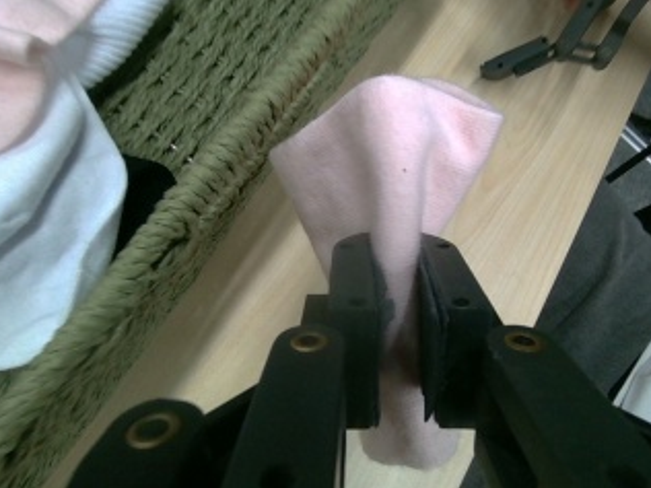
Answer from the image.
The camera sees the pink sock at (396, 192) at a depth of 9.4 cm.
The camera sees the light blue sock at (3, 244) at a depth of 15.6 cm.
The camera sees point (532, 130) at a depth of 28.5 cm.
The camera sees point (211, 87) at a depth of 21.9 cm.
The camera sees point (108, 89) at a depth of 20.4 cm.
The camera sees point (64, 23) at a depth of 16.9 cm.
